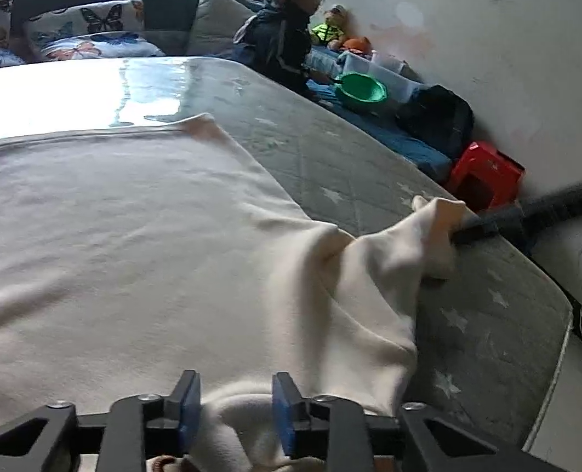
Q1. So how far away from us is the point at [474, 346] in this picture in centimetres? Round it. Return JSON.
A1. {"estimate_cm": 27}

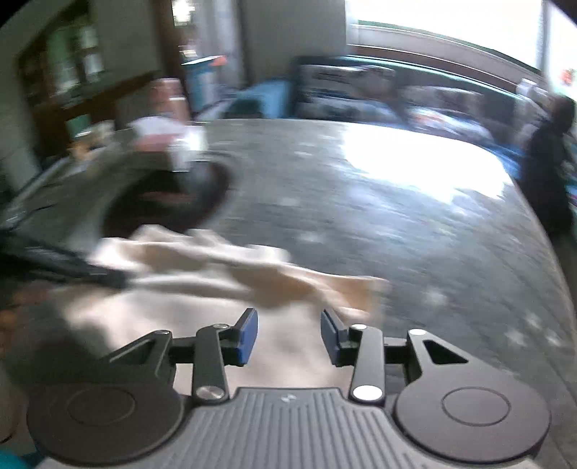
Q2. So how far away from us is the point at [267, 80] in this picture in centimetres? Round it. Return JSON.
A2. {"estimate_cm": 160}

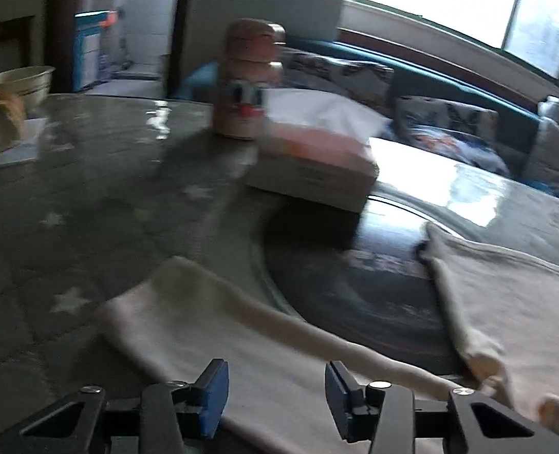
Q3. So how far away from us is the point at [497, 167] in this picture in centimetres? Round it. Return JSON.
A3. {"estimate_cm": 171}

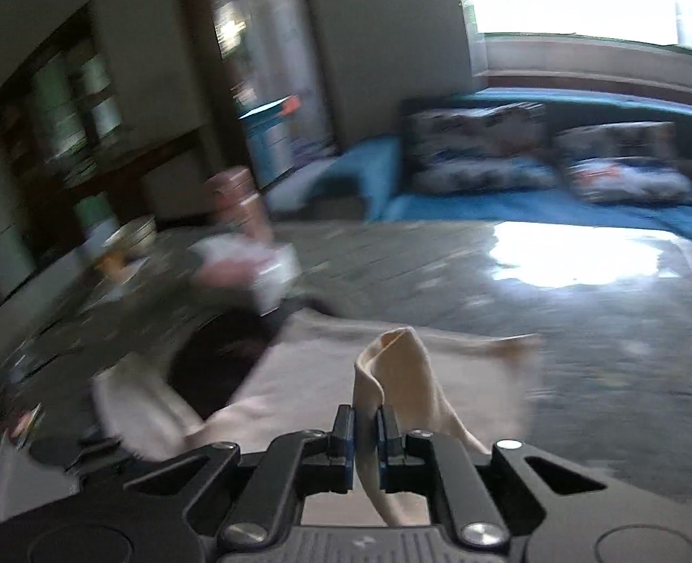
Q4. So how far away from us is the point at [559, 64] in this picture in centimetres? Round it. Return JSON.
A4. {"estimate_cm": 196}

